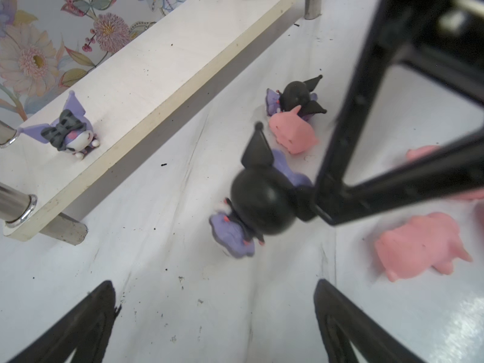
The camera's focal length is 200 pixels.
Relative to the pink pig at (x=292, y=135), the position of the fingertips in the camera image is lower.
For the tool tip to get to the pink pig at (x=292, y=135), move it 2.9 in to the right, 1.3 in up and 4.9 in forward.
